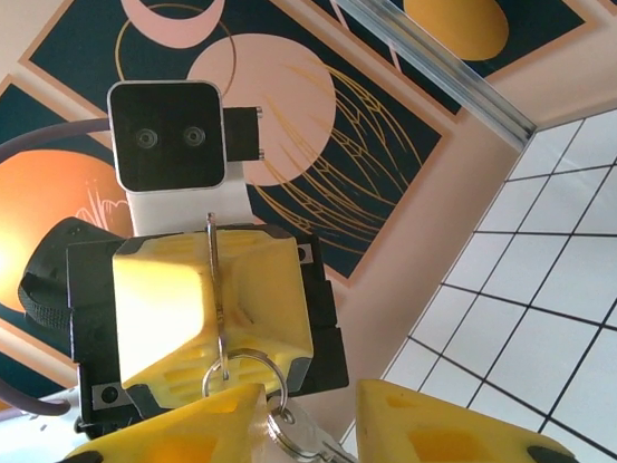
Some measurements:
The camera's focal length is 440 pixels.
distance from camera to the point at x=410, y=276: 78.0 centimeters
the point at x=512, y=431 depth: 6.6 centimeters
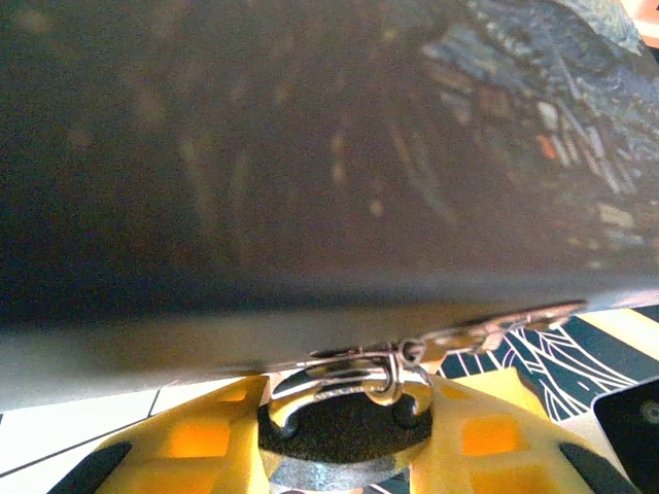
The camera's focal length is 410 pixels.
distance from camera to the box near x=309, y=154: 4.8 centimeters
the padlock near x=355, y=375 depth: 6.9 centimeters
